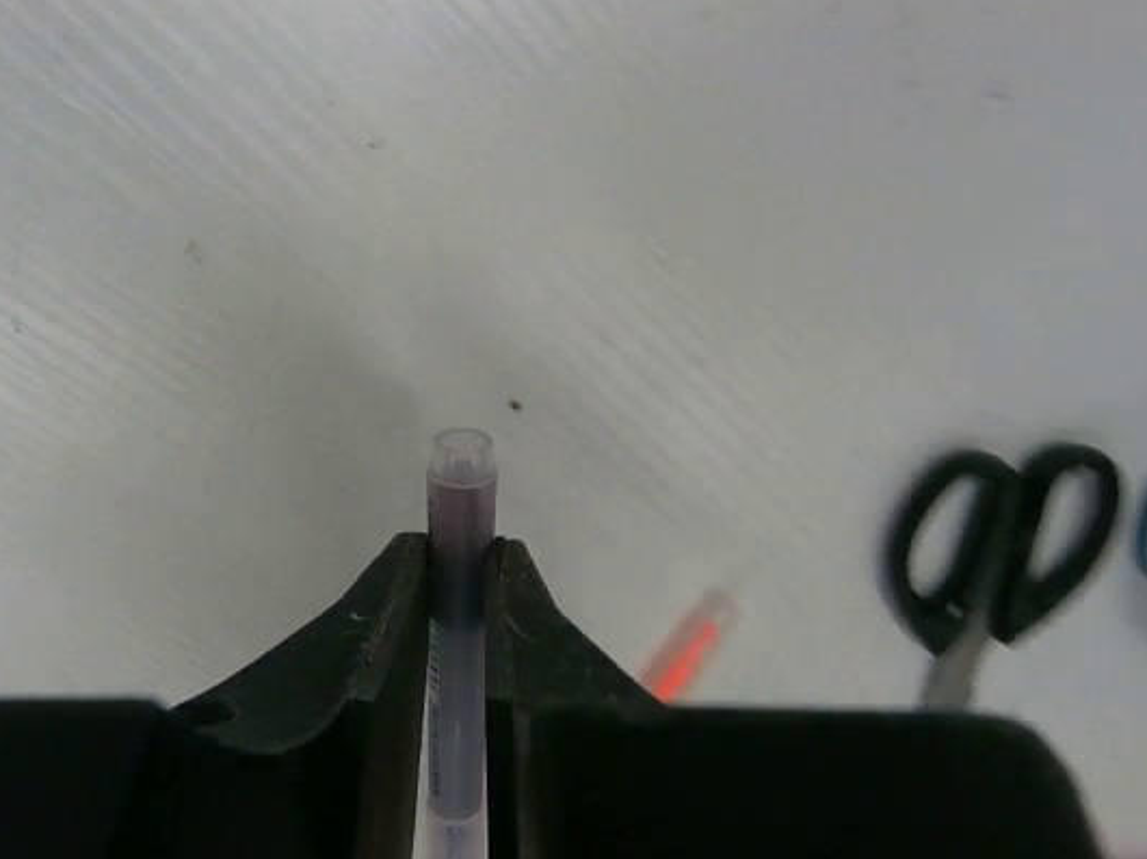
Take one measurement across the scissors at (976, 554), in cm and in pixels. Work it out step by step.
Physical size: about 6.4 cm
Edges: (907, 628), (1081, 445)
Apparent size = sqrt((1081 - 907)^2 + (628 - 445)^2) = 253 px
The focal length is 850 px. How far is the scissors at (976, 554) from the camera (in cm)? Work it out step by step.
Distance = focal length * physical size / apparent size = 850 * 6.4 / 253 = 21.5 cm
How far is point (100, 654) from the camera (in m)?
0.196
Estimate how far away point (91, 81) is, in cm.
14.9
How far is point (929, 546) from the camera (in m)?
0.225
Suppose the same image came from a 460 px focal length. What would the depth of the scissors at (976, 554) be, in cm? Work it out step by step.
Distance = focal length * physical size / apparent size = 460 * 6.4 / 253 = 11.6 cm
